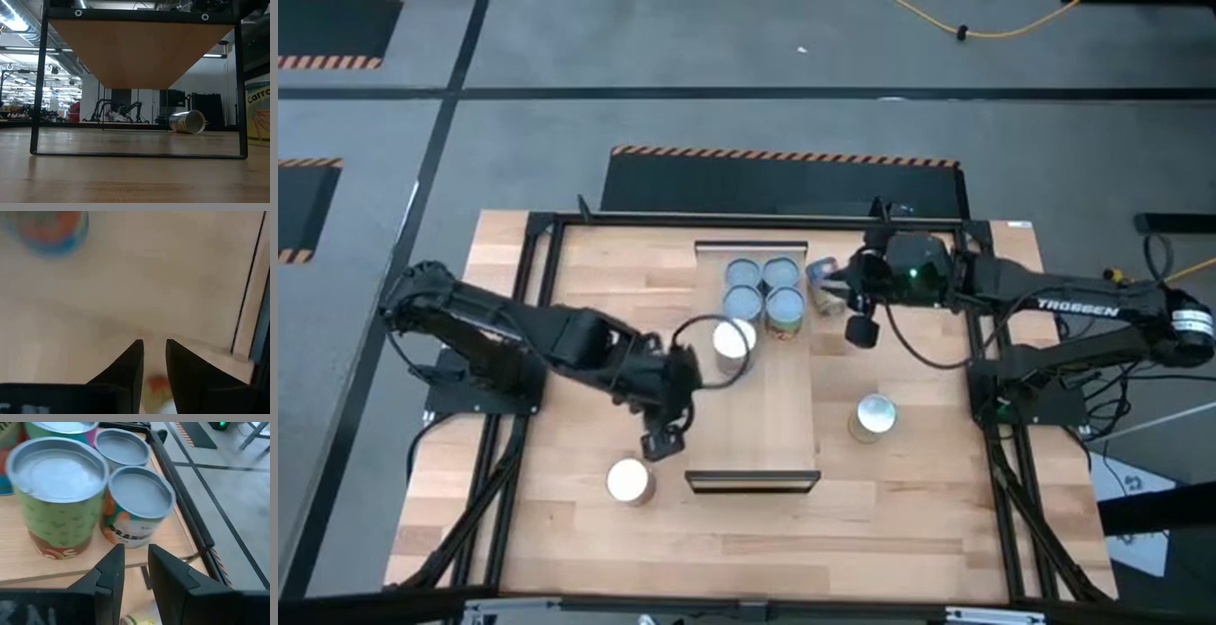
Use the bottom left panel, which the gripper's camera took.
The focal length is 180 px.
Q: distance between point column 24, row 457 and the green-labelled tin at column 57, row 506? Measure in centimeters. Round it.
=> 5
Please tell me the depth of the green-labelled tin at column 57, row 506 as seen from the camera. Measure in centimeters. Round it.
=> 10
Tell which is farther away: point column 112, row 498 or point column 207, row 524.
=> point column 207, row 524
